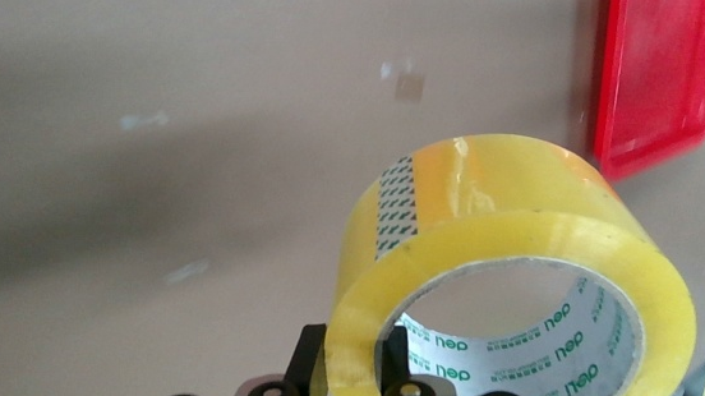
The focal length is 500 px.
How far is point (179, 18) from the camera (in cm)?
34.4
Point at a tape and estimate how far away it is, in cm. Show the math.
Pixel: (471, 205)
Edges: (337, 285), (687, 294)
Size in pixels = √((687 - 337)² + (294 - 285)²) = 350 px
True size ≈ 9.4 cm
Depth = focal length × true size / size in pixels = 500 × 9.4 / 350 = 13.4 cm
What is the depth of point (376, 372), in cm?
14.5
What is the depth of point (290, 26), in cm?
38.7
